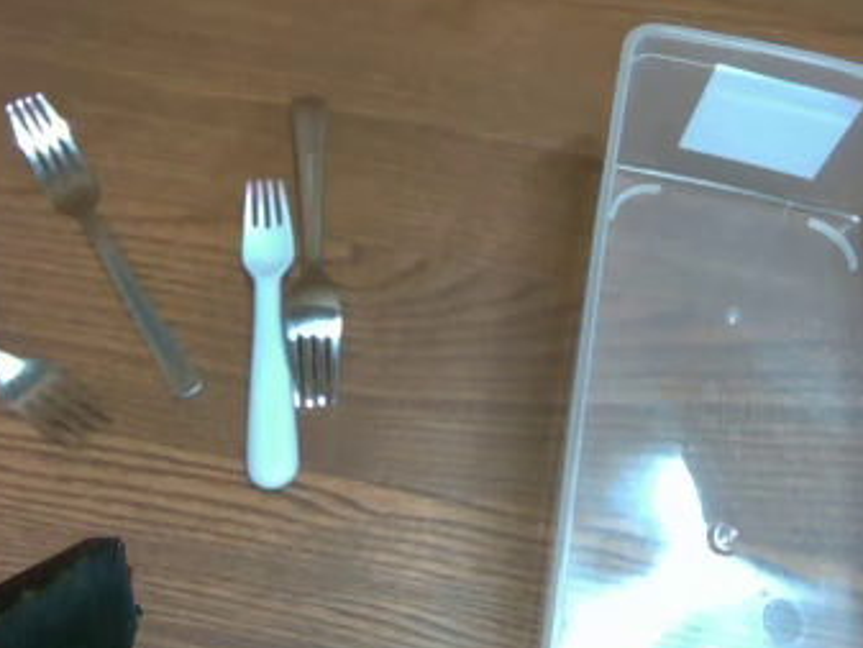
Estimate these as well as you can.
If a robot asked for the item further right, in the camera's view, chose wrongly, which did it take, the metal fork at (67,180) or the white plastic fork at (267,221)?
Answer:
The metal fork
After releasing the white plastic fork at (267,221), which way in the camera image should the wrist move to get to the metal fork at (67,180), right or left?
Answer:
Left
